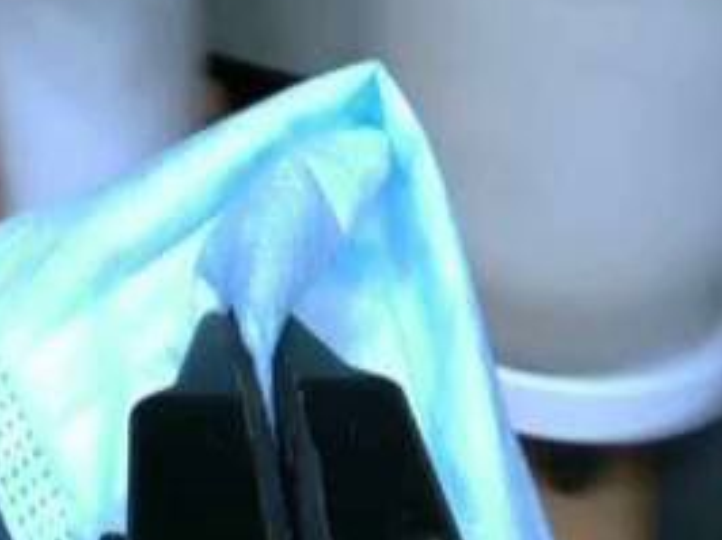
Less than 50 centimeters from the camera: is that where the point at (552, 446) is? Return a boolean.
false
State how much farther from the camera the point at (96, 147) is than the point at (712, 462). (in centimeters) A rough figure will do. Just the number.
36
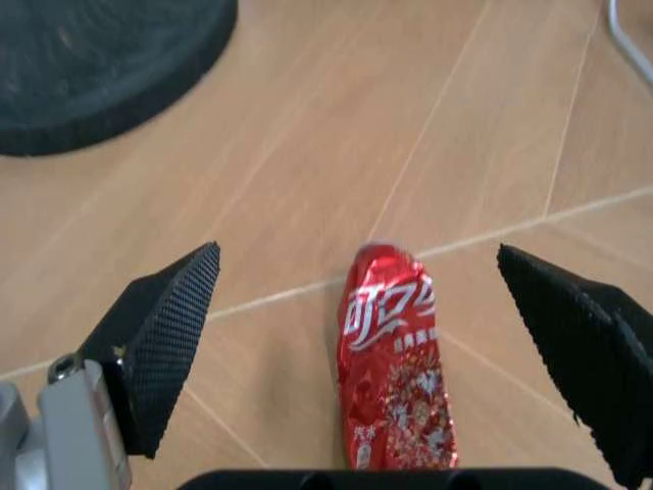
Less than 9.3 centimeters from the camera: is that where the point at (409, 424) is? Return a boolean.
false
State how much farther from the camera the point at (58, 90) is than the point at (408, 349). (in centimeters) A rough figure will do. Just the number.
14
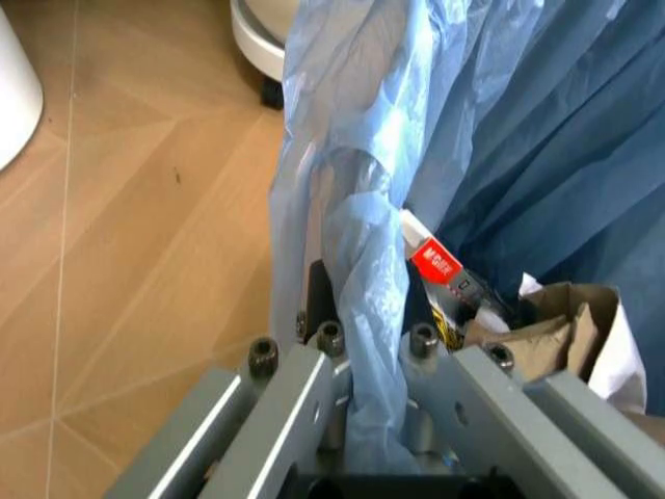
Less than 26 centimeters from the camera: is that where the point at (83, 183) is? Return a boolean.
false
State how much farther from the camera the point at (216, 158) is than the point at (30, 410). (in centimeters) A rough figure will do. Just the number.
21
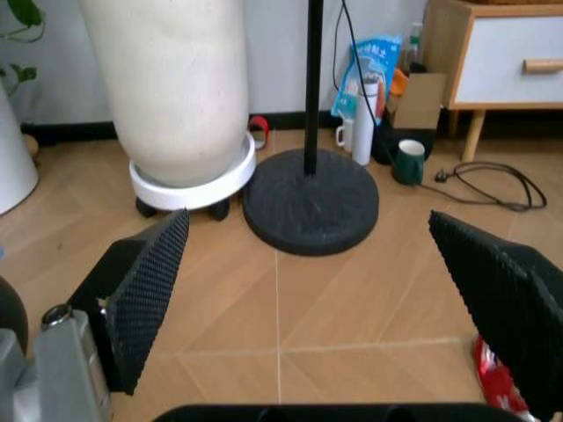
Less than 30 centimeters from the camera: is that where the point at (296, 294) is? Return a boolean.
false
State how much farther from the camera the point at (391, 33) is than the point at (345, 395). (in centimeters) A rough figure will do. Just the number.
59
